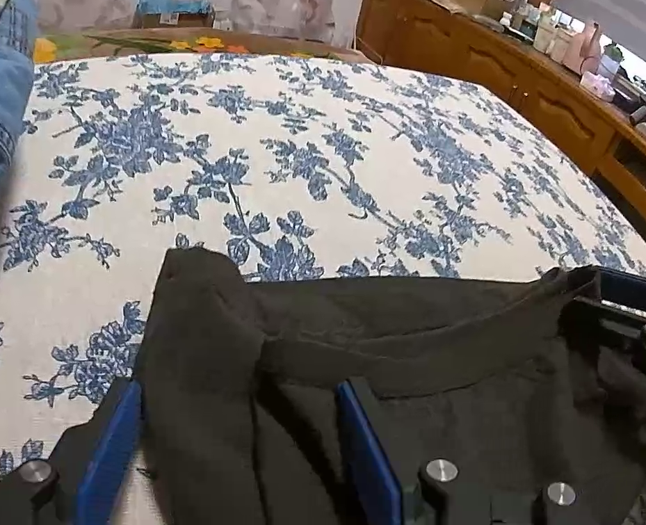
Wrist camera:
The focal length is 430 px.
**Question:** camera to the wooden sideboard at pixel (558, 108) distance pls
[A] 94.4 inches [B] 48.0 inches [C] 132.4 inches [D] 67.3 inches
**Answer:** B

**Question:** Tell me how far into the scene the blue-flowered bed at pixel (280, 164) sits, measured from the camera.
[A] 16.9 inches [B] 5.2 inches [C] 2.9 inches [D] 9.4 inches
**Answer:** D

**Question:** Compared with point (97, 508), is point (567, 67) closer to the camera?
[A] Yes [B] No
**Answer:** B

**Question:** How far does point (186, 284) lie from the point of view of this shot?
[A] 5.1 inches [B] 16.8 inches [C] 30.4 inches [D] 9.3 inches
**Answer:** A

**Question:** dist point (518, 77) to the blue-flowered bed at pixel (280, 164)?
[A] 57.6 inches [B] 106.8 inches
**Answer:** A

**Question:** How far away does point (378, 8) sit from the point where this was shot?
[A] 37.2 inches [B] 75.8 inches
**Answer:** B

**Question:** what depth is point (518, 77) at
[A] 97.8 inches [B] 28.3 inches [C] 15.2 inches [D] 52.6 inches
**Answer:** D

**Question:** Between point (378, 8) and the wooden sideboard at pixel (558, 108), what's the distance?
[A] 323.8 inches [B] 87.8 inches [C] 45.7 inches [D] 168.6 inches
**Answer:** C

